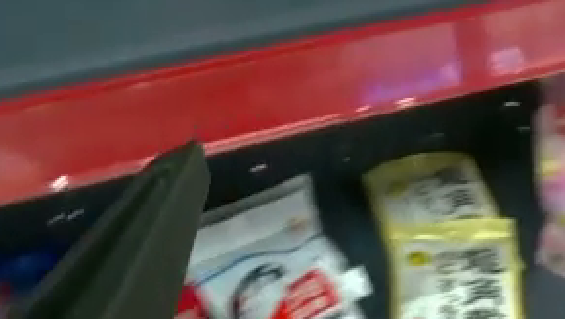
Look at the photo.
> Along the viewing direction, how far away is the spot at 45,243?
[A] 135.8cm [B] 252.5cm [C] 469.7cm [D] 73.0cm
D
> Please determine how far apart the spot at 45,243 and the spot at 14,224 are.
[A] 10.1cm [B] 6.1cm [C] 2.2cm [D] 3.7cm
D
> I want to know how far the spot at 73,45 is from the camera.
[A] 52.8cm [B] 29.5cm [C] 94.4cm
B
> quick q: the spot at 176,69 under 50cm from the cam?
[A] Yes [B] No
A
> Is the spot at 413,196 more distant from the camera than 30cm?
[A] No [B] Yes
B
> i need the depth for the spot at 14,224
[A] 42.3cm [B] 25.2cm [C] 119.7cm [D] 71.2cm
D
